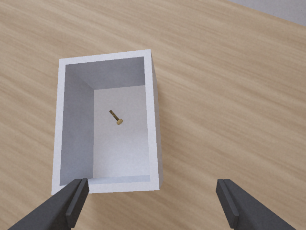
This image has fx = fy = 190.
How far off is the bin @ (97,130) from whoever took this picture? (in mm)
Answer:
The depth is 207 millimetres.
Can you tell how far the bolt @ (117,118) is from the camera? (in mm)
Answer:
Its depth is about 202 millimetres.
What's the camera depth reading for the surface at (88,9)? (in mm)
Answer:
The surface at (88,9) sits about 246 millimetres away.
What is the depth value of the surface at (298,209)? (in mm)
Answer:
The depth is 174 millimetres.
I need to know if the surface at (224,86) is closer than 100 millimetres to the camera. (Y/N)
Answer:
N.
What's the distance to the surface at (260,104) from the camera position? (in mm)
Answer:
About 198 millimetres.
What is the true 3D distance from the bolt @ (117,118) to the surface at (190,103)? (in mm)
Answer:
It comes to 79 millimetres.
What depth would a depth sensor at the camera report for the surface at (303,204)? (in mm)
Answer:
175 millimetres.
